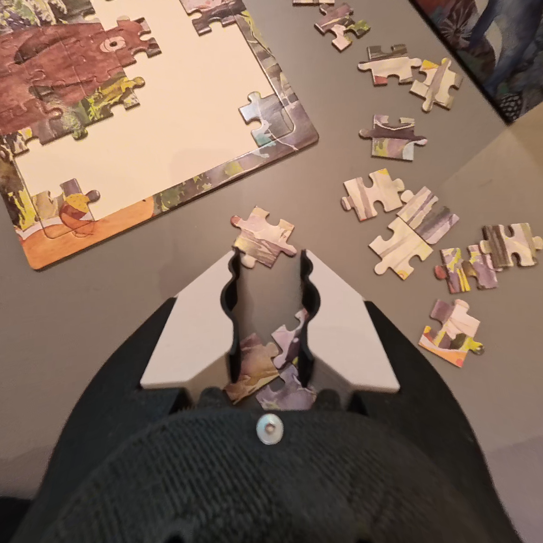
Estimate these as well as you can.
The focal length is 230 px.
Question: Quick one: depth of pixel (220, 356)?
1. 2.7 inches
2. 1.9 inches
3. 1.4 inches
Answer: 1

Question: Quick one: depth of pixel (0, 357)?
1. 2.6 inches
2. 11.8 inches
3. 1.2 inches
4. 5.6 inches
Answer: 4

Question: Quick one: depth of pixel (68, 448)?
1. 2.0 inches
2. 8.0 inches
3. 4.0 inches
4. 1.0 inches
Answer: 1

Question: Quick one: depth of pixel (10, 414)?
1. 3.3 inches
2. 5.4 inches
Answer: 2

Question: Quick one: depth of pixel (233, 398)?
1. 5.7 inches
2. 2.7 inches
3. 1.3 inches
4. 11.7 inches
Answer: 1

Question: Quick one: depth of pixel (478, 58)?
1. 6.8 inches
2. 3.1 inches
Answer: 1

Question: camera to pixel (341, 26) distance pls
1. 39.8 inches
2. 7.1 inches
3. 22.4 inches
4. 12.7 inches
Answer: 2

